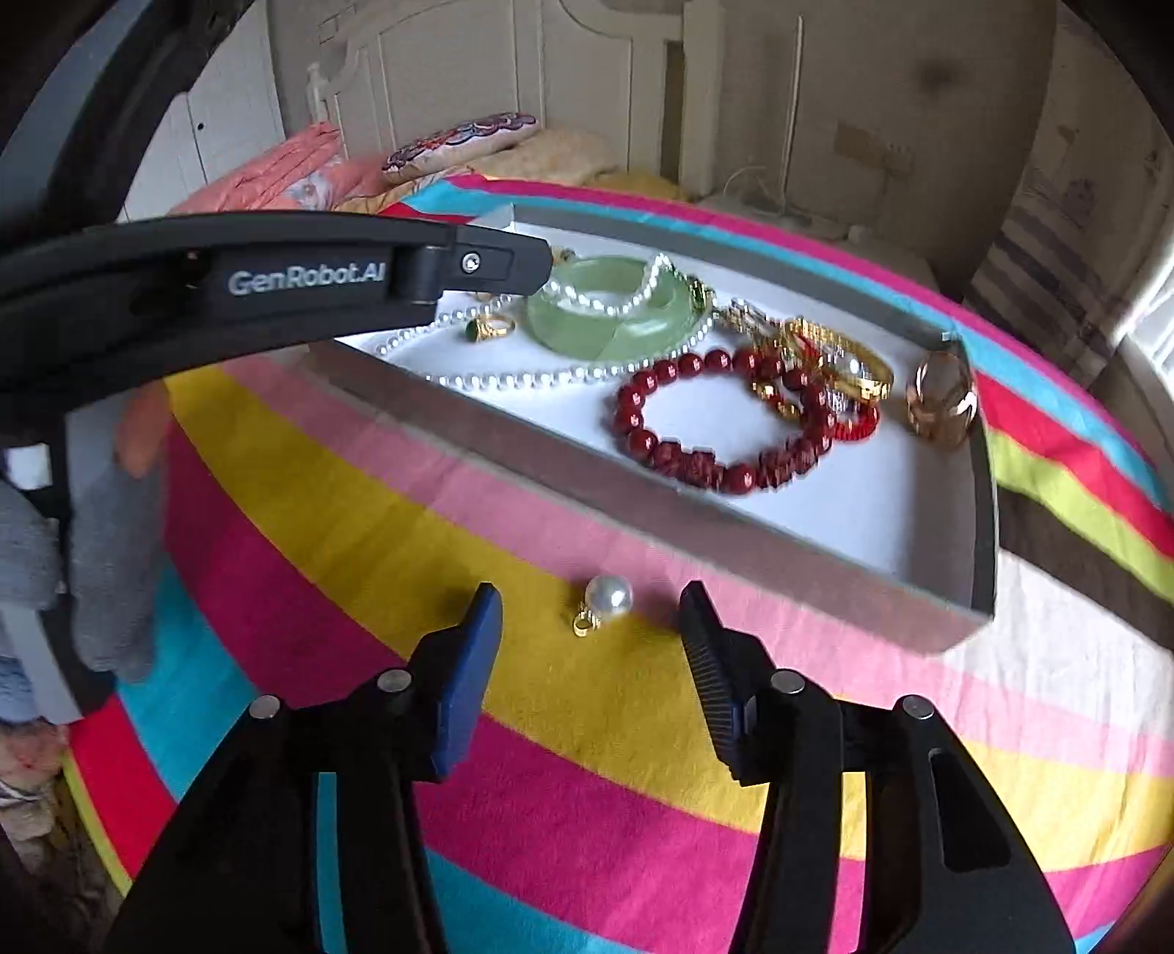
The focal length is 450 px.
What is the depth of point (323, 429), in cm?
17.7
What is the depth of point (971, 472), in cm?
12.9
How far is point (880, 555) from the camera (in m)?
0.133
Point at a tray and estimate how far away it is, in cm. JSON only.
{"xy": [660, 529], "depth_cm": 13.5}
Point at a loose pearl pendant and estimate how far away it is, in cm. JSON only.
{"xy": [608, 596], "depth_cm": 12.1}
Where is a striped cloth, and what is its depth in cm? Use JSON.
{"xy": [513, 807], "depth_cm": 9.4}
